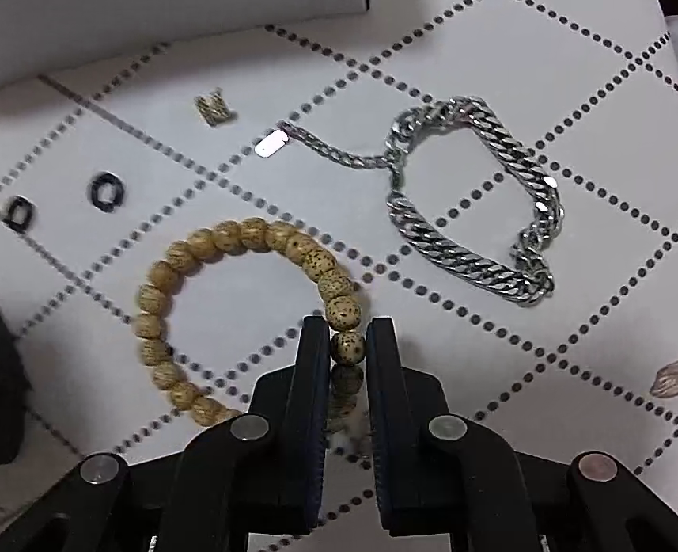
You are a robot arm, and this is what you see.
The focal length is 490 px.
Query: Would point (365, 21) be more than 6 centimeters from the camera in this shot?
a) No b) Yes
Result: b) Yes
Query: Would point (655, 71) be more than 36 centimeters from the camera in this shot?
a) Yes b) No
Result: b) No
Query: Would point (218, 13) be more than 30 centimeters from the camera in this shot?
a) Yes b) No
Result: b) No
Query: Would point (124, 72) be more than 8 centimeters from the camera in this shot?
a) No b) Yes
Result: b) Yes
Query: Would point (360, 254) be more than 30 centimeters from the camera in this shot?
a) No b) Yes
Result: a) No
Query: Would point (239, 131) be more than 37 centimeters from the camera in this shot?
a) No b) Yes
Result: a) No
